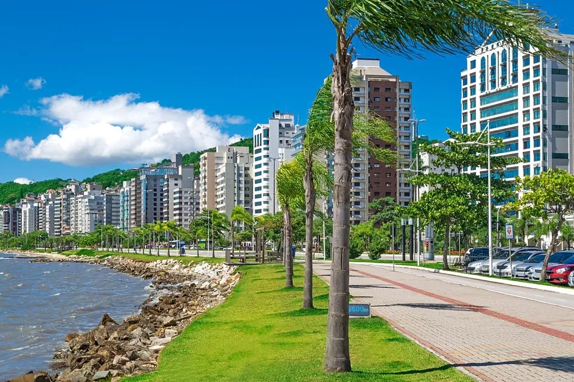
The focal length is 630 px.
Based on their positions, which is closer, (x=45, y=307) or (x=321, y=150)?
(x=321, y=150)

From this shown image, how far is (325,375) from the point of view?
10109mm

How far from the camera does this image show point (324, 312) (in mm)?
18562

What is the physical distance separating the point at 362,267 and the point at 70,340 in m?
25.9

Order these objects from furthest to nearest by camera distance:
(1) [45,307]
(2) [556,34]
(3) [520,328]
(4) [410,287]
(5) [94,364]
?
(1) [45,307] > (4) [410,287] > (5) [94,364] > (3) [520,328] > (2) [556,34]

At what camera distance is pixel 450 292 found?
25.5m

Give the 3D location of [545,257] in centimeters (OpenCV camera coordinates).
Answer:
(1402, 361, 3428)

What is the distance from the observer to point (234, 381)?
11.2 metres

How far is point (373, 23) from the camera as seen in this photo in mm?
9375

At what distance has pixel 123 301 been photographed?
45844mm

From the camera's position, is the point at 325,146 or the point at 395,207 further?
the point at 395,207

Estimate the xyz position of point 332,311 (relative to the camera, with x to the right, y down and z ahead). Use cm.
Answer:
(74, 196, 1030)

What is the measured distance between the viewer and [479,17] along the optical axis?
29.3 feet

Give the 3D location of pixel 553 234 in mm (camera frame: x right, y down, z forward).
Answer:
(13795, 2236, 32688)

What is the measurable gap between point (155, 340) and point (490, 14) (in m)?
15.6

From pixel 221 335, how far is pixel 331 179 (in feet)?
36.9

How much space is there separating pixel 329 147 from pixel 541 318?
810 cm

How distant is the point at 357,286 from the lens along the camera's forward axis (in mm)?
27875

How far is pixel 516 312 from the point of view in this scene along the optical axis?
1848 centimetres

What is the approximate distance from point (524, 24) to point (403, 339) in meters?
6.94

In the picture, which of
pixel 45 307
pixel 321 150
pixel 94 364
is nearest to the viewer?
pixel 94 364

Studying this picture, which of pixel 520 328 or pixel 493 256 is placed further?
pixel 493 256

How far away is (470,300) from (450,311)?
162 inches
